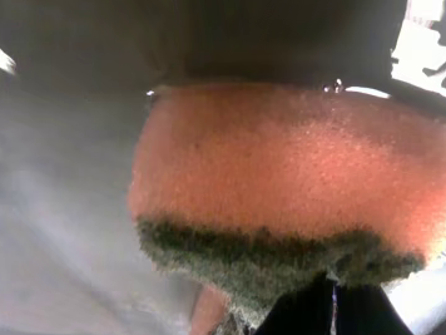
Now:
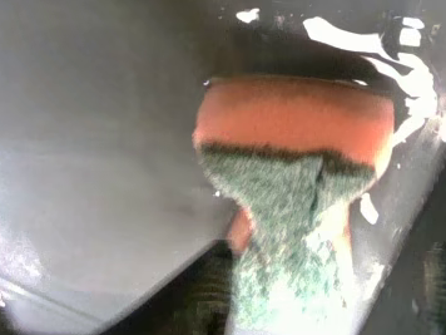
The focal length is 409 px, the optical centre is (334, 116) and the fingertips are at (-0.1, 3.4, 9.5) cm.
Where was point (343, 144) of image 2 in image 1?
[386, 223]
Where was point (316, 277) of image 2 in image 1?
out of view
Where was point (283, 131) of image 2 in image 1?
[288, 197]
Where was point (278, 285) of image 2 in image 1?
out of view
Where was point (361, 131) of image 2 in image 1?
[413, 193]
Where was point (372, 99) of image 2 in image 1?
[431, 126]
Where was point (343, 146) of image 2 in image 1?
[386, 225]
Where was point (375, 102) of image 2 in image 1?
[435, 131]
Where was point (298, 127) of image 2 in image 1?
[313, 189]
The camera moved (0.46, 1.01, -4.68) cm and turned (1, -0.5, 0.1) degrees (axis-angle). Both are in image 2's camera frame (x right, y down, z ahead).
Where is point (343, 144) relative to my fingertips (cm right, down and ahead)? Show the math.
Same point in image 1: (386, 223)
Lens distortion: small
Without the rotation = (386, 223) rotated by (-1, 0.5, -0.1) degrees = (390, 231)
Parallax in y = 231 - 144 = 87 px
Pixels from centre = 231 - 116 = 115 px
Depth = (focal length · move down - pixels from centre · move ahead) / parallax = (409 · 1.01 - 115 · (-4.68)) / 87 = (413.09 - (-538.2)) / 87 = 951.29 / 87 = 10.9 cm
Right of the camera = (x - centre x) · depth / focal length = (343 - 334) · 10.9 / 409 = 0.2 cm
Down from the camera = (y - centre y) · depth / focal length = (144 - 116) · 10.9 / 409 = 0.7 cm
From the fingertips = (right, down, depth) - fingertips = (0.2, 0.7, 10.9) - (-0.1, 3.4, 9.5) = (0.3, -2.7, 1.4) cm
Is that point where the fingertips would close? no
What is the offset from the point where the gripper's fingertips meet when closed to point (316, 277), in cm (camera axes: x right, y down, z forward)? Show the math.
Same point in image 1: out of view, so can't triangulate
Estimated depth ≈ 12.0 cm
Right of the camera = (x - centre x) · depth / focal length = (316 - 334) · 12.0 / 409 = -0.5 cm
Down from the camera = (y - centre y) · depth / focal length = (277 - 116) · 12.0 / 409 = 4.7 cm
From the fingertips = (right, down, depth) - fingertips = (-0.5, 4.7, 12.0) - (-0.1, 3.4, 9.5) = (-0.4, 1.3, 2.5) cm
Is that point where the fingertips would close? no
